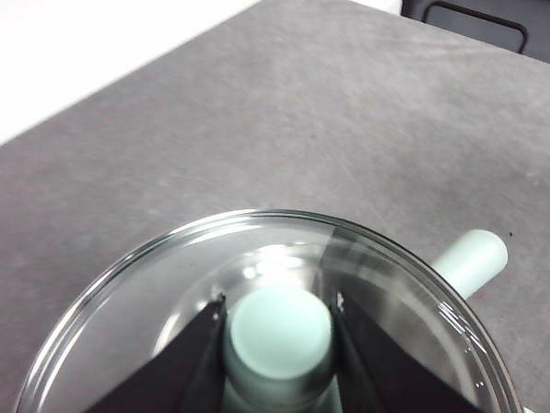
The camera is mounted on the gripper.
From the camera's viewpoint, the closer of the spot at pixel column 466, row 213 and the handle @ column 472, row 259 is the handle @ column 472, row 259.
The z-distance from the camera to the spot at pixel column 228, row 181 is forty-seven centimetres.
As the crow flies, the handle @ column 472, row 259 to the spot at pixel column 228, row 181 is twenty-eight centimetres.
